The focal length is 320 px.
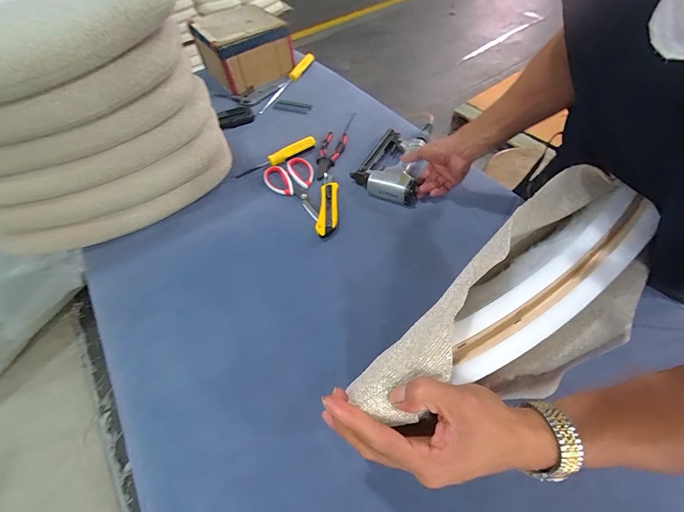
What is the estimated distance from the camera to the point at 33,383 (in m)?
1.264

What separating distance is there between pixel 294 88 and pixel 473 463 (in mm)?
926

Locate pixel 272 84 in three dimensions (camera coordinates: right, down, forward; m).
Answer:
(-0.195, -0.486, 0.895)

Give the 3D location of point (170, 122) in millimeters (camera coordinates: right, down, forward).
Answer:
(-292, -228, 539)

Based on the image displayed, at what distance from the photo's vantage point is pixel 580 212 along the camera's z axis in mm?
348

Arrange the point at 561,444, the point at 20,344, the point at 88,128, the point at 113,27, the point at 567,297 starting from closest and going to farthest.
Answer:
the point at 561,444, the point at 567,297, the point at 113,27, the point at 88,128, the point at 20,344

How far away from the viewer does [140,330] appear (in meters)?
0.508

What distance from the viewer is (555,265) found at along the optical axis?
0.295m

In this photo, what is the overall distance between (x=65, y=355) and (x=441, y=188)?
1.630m

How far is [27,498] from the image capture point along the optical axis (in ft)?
3.481

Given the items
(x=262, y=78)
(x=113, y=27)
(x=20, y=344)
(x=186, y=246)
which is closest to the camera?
(x=113, y=27)

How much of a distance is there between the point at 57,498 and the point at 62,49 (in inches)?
54.52

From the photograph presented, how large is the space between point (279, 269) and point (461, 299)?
0.373 m

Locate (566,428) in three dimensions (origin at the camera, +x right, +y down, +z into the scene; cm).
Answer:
(16.7, 12.8, 23.6)

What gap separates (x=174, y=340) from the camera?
48.9cm

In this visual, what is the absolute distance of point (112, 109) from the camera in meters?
0.479

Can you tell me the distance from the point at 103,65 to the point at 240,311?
1.300 feet

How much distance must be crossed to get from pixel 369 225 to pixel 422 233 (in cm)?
9.8

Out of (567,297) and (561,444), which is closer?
(561,444)

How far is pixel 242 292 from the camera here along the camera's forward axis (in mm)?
537

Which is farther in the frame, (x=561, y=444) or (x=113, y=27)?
(x=113, y=27)

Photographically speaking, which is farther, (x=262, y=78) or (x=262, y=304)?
(x=262, y=78)

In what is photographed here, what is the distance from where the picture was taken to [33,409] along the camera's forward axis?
1202 millimetres
